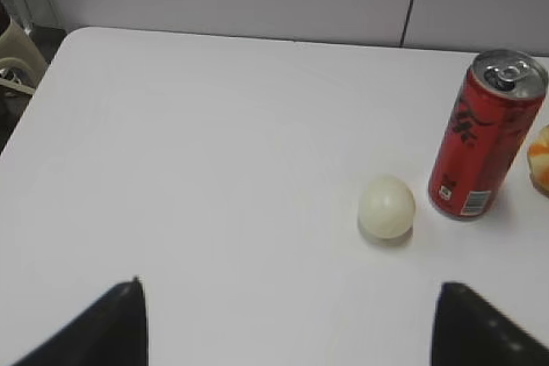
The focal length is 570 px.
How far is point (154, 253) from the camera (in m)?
0.462
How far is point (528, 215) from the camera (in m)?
0.497
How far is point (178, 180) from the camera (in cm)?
51.5
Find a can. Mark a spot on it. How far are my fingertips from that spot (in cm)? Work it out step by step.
Where the fingertips would meet: at (285, 322), depth ~ 12.0 cm
Can: at (505, 83), depth ~ 39.9 cm
Ahead = object depth - fingertip depth = 39.9 - 12.0 = 27.9 cm
Right of the fingertips ~ 15.8 cm
Down from the fingertips ~ -9.3 cm
Straight-line distance = sqrt(ahead**2 + right**2 + down**2) = sqrt(27.9**2 + 15.8**2 + (-9.3)**2) = 33.4 cm
